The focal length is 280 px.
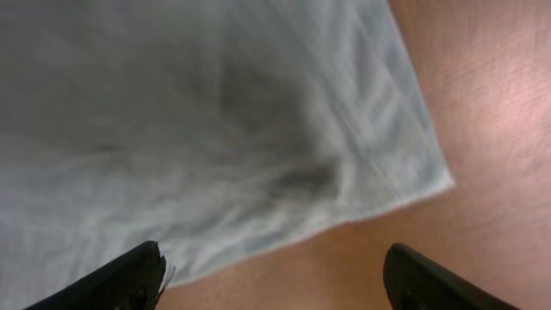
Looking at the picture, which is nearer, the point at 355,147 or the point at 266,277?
the point at 355,147

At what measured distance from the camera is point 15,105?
117 millimetres

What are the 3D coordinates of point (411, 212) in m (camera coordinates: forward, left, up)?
(0.119, -0.059, -0.025)

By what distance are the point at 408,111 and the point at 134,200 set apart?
128 mm

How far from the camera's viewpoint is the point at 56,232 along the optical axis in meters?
0.160

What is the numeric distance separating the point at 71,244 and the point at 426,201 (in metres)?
0.193

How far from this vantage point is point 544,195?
107 mm

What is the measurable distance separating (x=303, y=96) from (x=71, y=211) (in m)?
0.139

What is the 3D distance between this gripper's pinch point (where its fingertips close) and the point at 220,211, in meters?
0.047

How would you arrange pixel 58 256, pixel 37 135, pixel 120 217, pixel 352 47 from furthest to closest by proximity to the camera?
pixel 58 256 > pixel 120 217 > pixel 37 135 > pixel 352 47

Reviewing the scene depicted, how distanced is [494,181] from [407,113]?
47 millimetres

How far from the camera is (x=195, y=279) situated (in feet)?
0.545

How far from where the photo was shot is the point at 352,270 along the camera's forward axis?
0.144 metres

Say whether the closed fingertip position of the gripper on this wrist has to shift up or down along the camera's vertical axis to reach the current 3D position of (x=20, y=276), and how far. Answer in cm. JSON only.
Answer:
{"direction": "down", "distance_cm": 5.0}

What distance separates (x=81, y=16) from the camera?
9.4 cm

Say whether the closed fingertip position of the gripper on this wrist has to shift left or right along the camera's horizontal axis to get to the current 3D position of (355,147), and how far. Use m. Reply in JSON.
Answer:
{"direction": "right", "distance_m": 0.031}

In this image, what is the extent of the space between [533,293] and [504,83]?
115 mm

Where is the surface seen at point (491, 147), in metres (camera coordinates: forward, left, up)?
(0.099, -0.078, 0.002)

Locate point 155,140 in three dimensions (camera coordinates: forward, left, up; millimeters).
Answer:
(117, 49, 6)

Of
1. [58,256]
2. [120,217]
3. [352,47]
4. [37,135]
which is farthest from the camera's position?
[58,256]

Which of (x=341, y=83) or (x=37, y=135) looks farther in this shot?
(x=37, y=135)

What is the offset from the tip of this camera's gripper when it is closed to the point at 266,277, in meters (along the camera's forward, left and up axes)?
(0.061, 0.003, -0.034)

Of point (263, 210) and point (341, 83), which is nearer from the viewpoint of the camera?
point (341, 83)

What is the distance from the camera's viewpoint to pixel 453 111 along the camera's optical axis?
95mm

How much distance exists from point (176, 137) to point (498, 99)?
117 millimetres

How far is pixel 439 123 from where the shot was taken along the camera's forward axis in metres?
0.097

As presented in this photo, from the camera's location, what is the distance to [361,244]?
0.437 ft
